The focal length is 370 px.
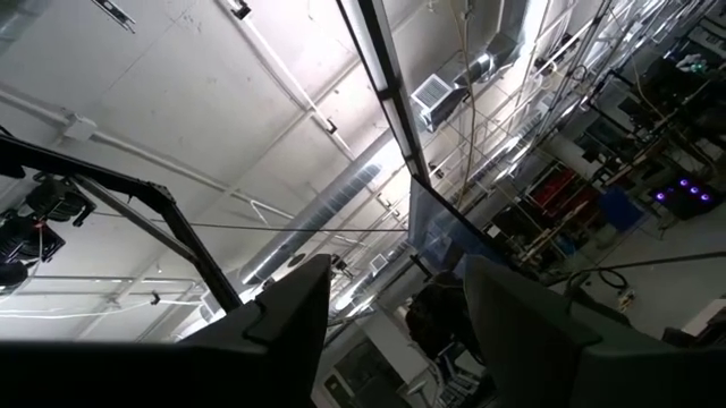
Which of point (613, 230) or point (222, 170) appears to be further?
point (613, 230)

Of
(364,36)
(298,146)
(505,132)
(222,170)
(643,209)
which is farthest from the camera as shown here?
(505,132)

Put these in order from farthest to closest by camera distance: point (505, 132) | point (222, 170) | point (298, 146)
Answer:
point (505, 132) > point (298, 146) > point (222, 170)

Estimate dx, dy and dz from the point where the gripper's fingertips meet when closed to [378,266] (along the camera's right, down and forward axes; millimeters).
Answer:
(195, 866, 5377)

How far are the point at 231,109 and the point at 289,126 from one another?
0.630 metres

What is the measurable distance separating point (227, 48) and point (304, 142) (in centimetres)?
131.4

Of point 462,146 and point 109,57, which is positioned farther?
point 462,146

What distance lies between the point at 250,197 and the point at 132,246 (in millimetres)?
1067

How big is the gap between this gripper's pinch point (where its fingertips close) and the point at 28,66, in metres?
2.333

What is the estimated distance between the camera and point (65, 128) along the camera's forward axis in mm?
1998

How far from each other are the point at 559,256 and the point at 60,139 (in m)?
5.436

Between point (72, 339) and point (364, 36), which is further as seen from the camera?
point (72, 339)

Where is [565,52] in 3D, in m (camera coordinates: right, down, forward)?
(2.848, -2.188, 5.213)

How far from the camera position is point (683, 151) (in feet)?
14.760

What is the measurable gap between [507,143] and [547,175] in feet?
2.399

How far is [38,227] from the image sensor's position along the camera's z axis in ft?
6.887

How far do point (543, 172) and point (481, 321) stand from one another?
19.541 feet

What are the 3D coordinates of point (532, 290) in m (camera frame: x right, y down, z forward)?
(0.037, 0.018, 0.080)

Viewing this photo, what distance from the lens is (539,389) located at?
6.9 centimetres

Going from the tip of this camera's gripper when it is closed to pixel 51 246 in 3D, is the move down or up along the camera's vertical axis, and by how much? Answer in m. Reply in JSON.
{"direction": "down", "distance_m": 0.219}

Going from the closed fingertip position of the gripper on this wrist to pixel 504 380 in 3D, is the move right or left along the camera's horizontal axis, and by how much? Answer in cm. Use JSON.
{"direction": "right", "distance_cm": 2.1}

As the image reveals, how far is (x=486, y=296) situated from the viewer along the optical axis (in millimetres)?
91

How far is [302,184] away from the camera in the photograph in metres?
4.054

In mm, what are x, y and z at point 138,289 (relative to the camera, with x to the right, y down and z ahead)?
(-2078, 761, 3393)

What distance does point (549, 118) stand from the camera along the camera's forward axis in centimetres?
560.1

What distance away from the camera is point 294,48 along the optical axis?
268.5cm

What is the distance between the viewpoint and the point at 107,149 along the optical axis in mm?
2259
